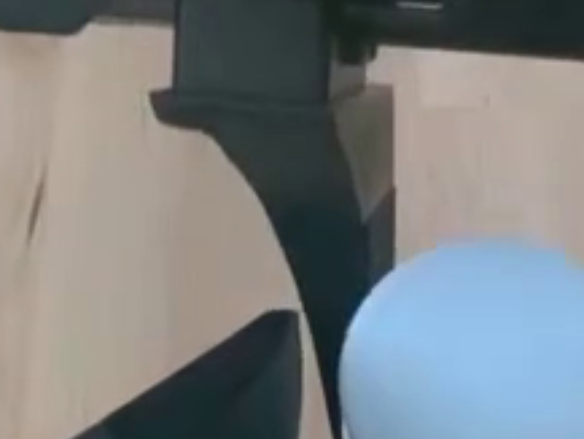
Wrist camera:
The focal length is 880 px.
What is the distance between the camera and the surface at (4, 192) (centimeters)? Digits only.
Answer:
32.5
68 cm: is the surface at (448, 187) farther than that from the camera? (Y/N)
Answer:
N
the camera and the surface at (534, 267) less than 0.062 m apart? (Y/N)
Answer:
N
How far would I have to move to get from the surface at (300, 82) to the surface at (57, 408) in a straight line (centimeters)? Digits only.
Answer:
20.4
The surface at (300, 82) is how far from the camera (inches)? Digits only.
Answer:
4.8
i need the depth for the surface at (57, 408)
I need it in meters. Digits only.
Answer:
0.293
